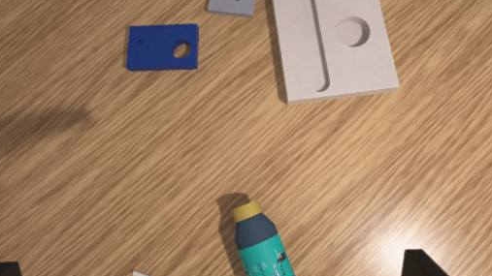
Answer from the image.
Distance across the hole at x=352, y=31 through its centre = 41 millimetres
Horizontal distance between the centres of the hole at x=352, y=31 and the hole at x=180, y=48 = 207 millimetres
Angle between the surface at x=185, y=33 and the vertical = 90°
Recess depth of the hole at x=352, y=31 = 13 millimetres
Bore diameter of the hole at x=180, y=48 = 26 millimetres
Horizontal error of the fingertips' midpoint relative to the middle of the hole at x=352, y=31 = 239 millimetres
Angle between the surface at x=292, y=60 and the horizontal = 0°
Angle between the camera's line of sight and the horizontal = 79°
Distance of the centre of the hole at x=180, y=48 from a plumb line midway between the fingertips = 217 millimetres
